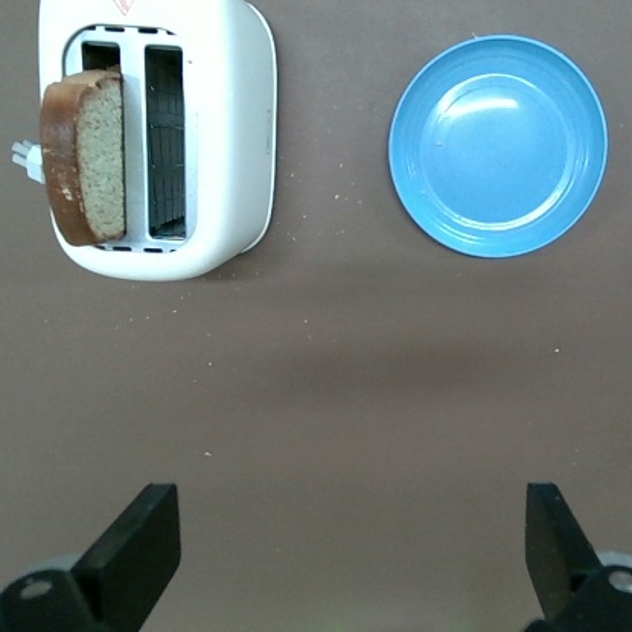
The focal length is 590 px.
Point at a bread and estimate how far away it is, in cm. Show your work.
Pixel: (79, 105)
Opposite edges: (80, 74), (85, 244)
Apparent span = sqrt((85 - 80)^2 + (244 - 74)^2) = 170 px
Physical span ≈ 10.0 cm
Depth = focal length * physical span / apparent span = 590 * 10.0 / 170 = 34.7 cm
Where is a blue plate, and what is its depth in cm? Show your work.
Pixel: (500, 125)
Opposite edges: (497, 35), (497, 256)
Apparent span = 256 - 35 = 221 px
Physical span ≈ 19.7 cm
Depth = focal length * physical span / apparent span = 590 * 19.7 / 221 = 52.6 cm
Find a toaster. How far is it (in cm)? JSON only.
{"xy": [137, 11], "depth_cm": 37.7}
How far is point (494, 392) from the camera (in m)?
0.608
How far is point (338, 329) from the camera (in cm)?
59.2
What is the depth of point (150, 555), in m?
0.133
